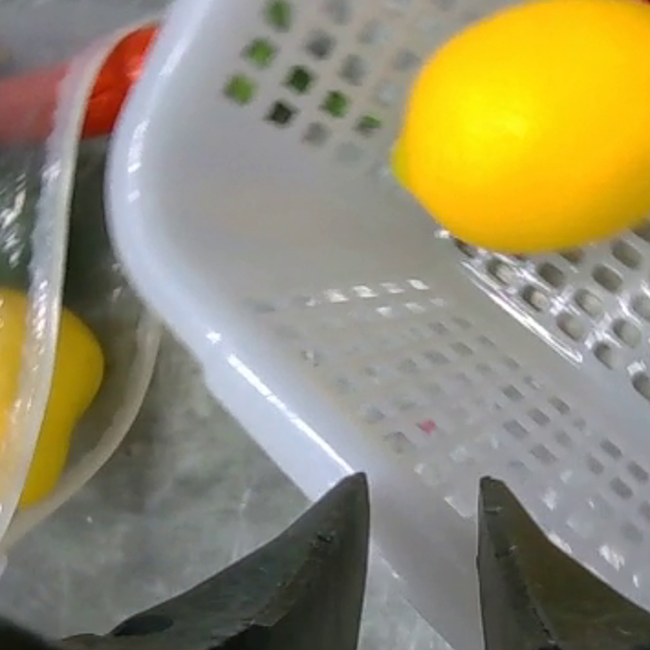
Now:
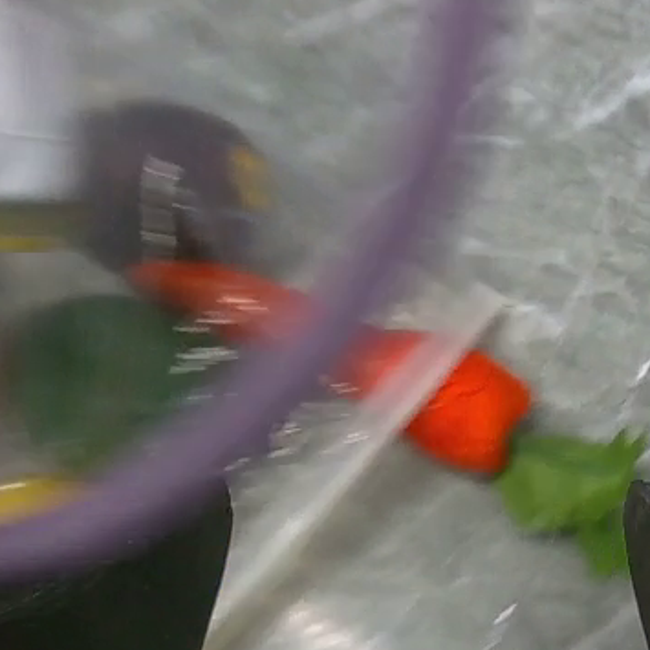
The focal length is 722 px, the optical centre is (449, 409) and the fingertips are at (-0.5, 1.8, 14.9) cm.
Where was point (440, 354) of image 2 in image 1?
[95, 51]
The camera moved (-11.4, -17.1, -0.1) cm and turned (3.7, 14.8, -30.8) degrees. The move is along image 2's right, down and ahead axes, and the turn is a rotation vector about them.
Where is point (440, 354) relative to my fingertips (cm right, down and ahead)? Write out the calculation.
In image 1: (95, 51)
Lens distortion: small
With the camera's turn undone = (95, 51) rotated by (-3.7, -14.8, 30.8) degrees = (120, -129)
Disparity in y = -129 - 354 = -483 px
Pixels from centre = -129 - 409 = -538 px
Depth = (focal length * move down - pixels from centre * move ahead) / disparity = (722 * (-17.1) - (-538) * (-0.1)) / (-483) = (-12346.2 - 53.8) / (-483) = -12400 / (-483) = 25.7 cm
Right of the camera = (x - centre x) * depth / focal length = (440 - 449) * 25.7 / 722 = -0.3 cm
Down from the camera = (y - centre y) * depth / focal length = (354 - 409) * 25.7 / 722 = -2.0 cm
From the fingertips = (right, down, depth) - fingertips = (-0.3, -2.0, 25.7) - (-0.5, 1.8, 14.9) = (0.2, -3.8, 10.8) cm
Between the fingers? no
